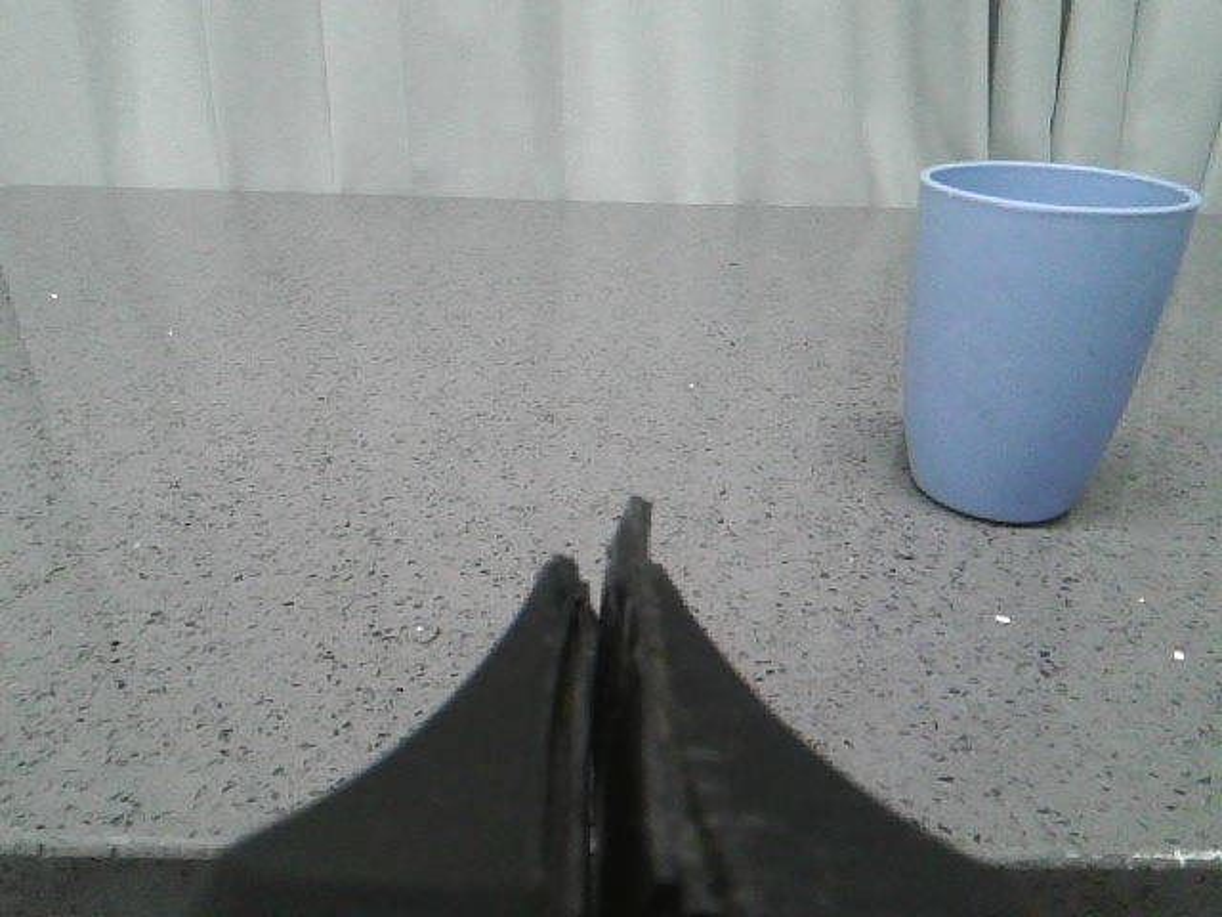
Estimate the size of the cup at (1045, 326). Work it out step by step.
Physical span ≈ 12.2 cm
Edge pixels: (1024, 523), (1063, 164)
Span in the image = sqrt((1063 - 1024)^2 + (523 - 164)^2) = 361 px
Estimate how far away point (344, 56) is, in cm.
71.7
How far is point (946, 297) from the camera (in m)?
0.285
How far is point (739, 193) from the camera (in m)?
0.769
